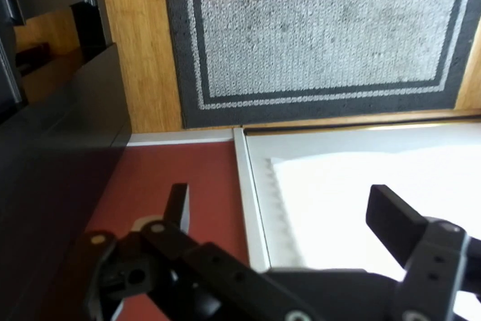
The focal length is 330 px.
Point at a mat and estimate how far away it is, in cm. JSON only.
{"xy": [322, 49], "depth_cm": 121.4}
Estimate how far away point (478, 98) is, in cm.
130.9
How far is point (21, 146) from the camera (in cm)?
61.4
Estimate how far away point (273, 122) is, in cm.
137.5
